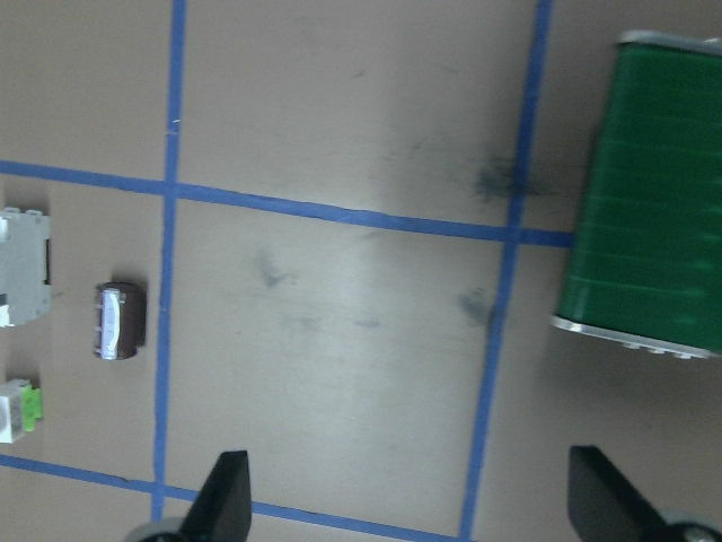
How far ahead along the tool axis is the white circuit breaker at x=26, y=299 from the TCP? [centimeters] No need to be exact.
23
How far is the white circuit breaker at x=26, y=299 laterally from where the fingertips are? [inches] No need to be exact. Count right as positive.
-10
